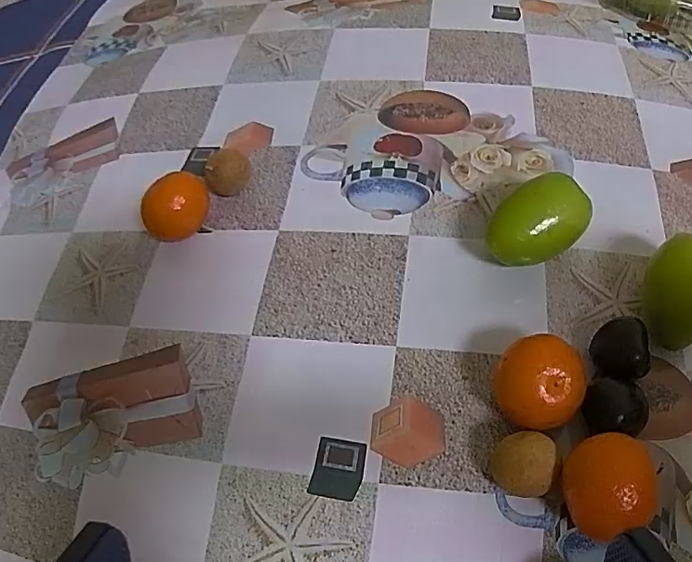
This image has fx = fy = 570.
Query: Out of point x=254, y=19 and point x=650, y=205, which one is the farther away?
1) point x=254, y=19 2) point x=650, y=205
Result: 1
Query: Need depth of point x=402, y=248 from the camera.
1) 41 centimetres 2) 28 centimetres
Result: 2
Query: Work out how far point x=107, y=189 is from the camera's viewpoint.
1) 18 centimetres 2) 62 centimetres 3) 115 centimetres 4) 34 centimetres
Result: 4
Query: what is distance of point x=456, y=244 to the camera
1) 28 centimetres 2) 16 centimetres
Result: 1
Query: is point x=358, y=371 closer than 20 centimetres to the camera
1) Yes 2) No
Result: 2
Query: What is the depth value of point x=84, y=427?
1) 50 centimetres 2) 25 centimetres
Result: 2
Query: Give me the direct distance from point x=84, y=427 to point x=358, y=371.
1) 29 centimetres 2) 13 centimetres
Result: 2
